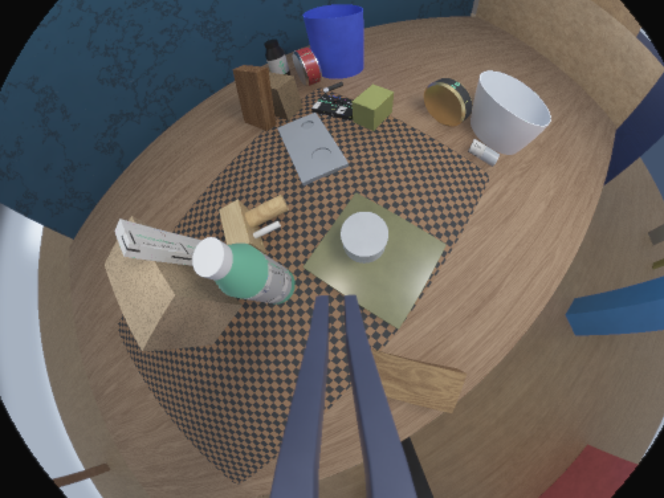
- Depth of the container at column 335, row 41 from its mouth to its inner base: 148 mm
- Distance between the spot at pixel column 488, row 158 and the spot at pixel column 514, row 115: 87 mm
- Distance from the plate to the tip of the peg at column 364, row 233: 34 mm
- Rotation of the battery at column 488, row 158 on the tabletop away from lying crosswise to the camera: 35 degrees
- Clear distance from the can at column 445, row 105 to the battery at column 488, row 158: 35 mm
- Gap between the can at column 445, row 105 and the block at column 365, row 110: 56 mm
